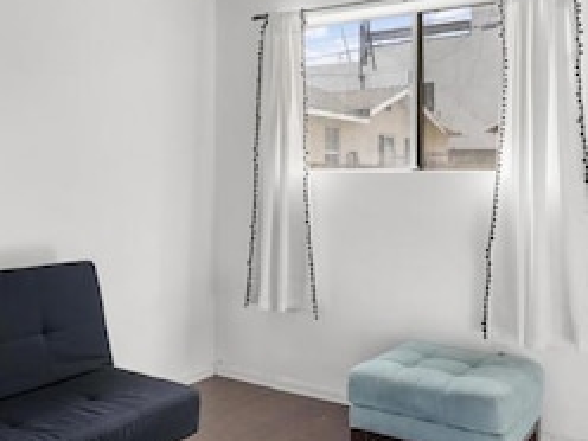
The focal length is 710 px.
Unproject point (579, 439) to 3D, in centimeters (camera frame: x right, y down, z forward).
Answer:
(123, 95, 331)

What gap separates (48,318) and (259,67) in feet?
6.46

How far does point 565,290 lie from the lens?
127 inches

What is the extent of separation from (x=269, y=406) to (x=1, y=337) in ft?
5.32

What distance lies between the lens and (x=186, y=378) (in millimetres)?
4185

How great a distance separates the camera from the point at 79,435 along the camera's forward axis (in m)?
2.31

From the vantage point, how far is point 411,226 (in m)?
3.70

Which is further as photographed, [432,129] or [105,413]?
[432,129]

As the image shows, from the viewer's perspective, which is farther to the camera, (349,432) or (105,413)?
(349,432)

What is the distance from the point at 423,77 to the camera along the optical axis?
3.70 meters

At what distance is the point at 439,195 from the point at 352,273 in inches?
25.5

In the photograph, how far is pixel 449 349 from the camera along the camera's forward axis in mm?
3438

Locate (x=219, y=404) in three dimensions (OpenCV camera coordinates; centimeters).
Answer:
(-42, 98, 385)

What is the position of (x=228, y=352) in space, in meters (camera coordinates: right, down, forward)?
(-0.42, 0.79, 4.36)

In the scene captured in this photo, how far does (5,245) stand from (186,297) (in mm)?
1308

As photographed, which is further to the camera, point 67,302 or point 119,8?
point 119,8

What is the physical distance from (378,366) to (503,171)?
42.4 inches

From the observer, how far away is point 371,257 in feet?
12.6

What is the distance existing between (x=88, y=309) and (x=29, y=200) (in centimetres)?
60

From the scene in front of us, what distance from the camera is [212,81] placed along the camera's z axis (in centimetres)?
429

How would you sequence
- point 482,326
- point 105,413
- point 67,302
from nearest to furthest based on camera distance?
1. point 105,413
2. point 67,302
3. point 482,326

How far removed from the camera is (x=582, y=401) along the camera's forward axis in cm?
330

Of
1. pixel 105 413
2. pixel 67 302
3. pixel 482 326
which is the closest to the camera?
pixel 105 413
